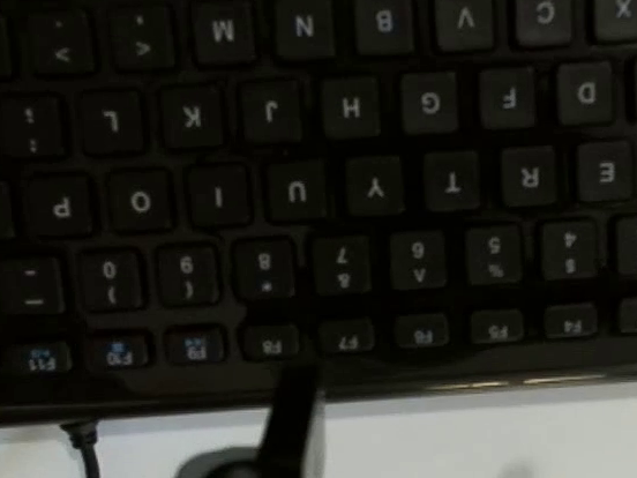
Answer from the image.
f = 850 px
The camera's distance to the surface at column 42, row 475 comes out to 25.0 centimeters.
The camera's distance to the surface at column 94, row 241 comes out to 21.6 centimeters.
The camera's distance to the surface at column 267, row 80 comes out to 20.7 centimeters.
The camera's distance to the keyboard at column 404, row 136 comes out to 20.9 centimeters.
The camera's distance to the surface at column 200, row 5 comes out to 20.6 centimeters.
